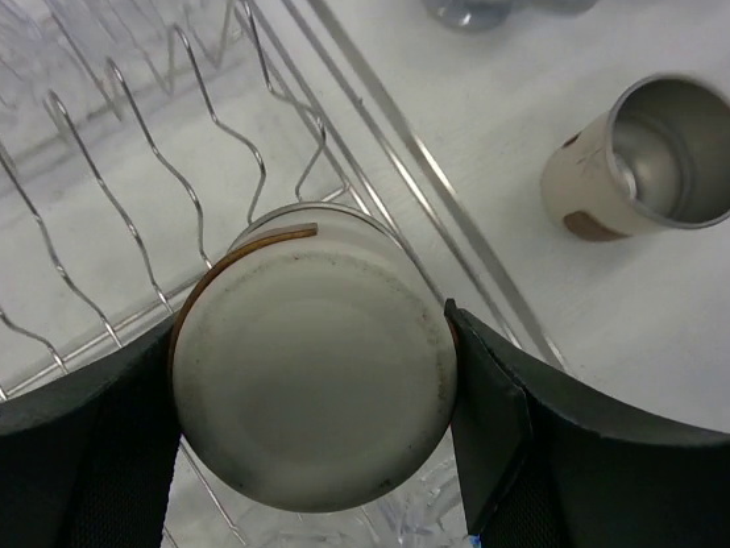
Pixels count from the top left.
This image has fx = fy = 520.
From where the picture was taken, the pale cup located at x=314, y=385 is about 11 cm away.
The estimated depth of the spot at x=285, y=303 from the camera is 11 cm.
Looking through the camera, the spot at x=21, y=441 is about 6 cm away.
Between the spot at x=310, y=530 and the spot at x=547, y=45, the one lying at greater depth is the spot at x=547, y=45.
The estimated depth of the spot at x=614, y=258 from the camera is 32 cm.
Between the spot at x=700, y=38 and the spot at x=348, y=299, the more distant from the lens is the spot at x=700, y=38.
